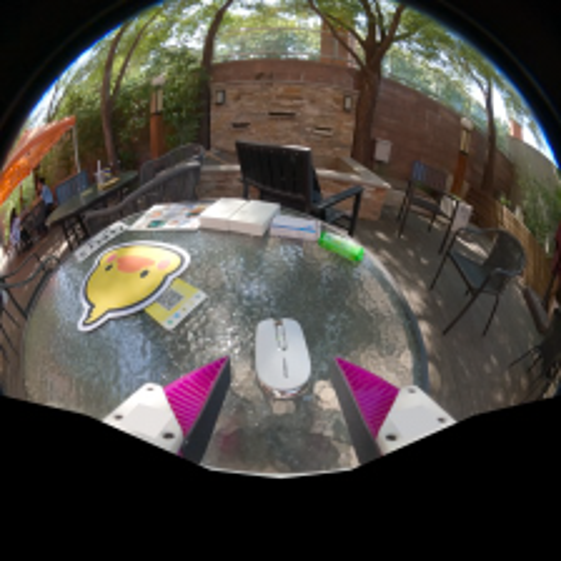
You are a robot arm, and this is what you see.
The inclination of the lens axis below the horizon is 41 degrees.
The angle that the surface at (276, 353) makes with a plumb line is 84 degrees.
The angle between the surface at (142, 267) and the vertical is 90 degrees.
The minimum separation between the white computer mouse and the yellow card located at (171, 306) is 9.7 cm.
